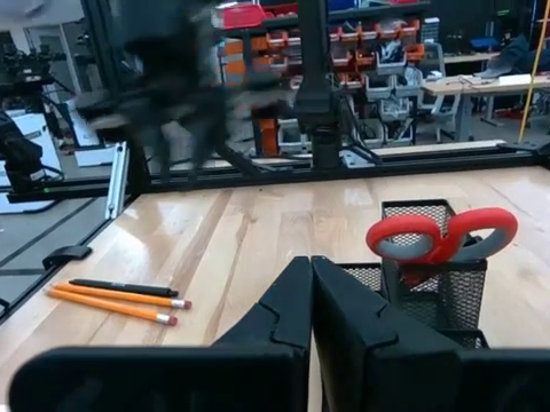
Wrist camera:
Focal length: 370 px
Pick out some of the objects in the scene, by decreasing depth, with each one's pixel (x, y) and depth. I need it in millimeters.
orange storage bin: [415, 53]; 2028 mm
black pen: [164, 292]; 392 mm
orange pencil: [167, 302]; 378 mm
orange pencil: [166, 319]; 350 mm
black mesh pen holder: [439, 295]; 250 mm

